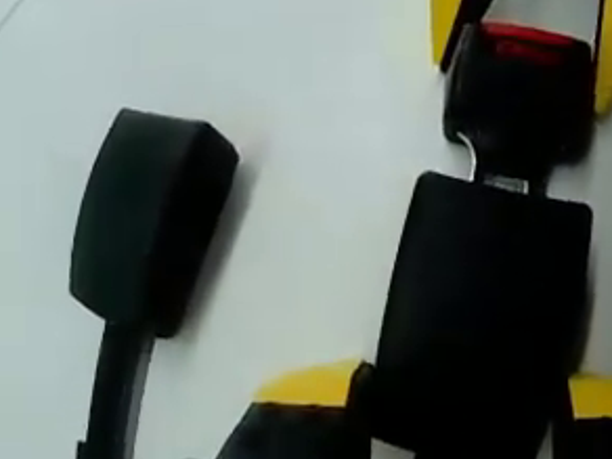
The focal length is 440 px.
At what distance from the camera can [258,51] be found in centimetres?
18.5

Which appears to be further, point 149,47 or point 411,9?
point 149,47

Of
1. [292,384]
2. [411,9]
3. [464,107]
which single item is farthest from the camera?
[411,9]

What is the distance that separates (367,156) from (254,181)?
0.140 ft

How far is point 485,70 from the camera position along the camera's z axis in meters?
0.124

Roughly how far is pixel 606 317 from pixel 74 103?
0.258 m

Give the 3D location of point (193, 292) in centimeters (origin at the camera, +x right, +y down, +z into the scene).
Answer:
(-4.1, 2.3, 15.6)

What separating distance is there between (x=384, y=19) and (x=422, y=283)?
125 millimetres

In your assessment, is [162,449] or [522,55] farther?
[162,449]

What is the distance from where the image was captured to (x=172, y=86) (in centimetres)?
19.2

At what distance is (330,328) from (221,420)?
51mm

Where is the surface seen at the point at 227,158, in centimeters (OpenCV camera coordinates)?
(-2.8, -2.4, 15.5)

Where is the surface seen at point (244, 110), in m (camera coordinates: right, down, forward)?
(-0.027, -0.047, 0.175)

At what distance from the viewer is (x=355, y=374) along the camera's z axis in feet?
0.335

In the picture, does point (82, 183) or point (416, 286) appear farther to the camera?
point (82, 183)

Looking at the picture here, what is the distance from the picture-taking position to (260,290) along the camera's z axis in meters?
0.149

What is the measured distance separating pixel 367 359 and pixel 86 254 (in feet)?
0.330

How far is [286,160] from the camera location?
0.162 m

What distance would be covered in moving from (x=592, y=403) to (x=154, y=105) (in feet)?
0.645

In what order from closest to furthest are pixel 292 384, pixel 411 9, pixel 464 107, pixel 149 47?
pixel 292 384
pixel 464 107
pixel 411 9
pixel 149 47

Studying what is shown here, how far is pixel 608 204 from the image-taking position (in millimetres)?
123

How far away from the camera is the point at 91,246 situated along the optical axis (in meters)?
0.144

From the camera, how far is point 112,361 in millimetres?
150
